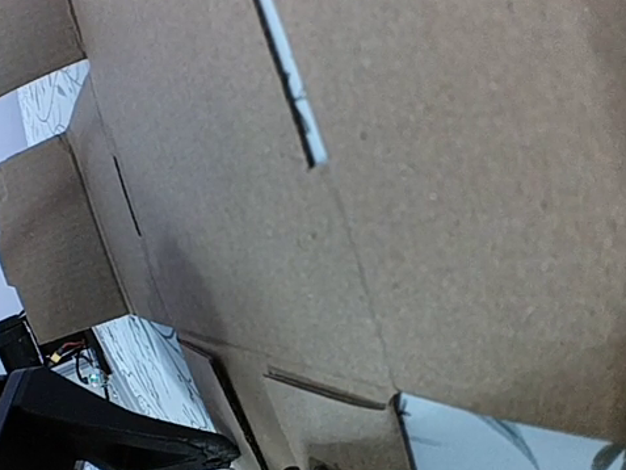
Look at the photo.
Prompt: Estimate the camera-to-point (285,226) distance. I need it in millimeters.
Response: 70

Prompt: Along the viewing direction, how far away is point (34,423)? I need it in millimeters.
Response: 124

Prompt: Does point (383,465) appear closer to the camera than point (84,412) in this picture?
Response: yes

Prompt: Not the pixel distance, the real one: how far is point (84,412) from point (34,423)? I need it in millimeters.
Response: 23

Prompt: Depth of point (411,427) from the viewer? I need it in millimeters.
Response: 60

